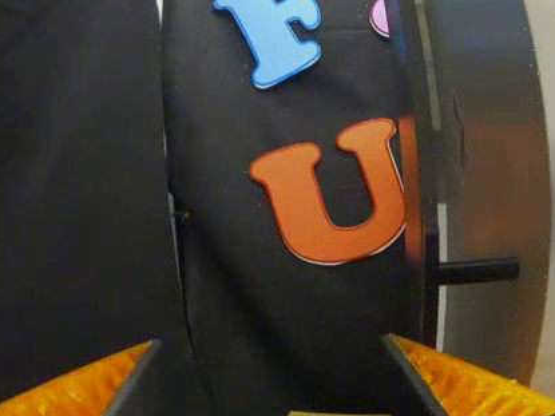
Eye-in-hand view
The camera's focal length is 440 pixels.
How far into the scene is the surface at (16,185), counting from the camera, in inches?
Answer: 24.2 inches.
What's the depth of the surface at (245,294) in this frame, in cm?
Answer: Somewhere near 99.8 centimetres.
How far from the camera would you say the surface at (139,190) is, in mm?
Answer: It's 878 millimetres away.
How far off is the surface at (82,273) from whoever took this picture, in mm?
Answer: It's about 737 millimetres away.
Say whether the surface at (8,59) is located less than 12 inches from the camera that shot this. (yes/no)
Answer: No.
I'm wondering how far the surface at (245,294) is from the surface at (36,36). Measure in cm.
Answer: That's roughly 77.1 centimetres.
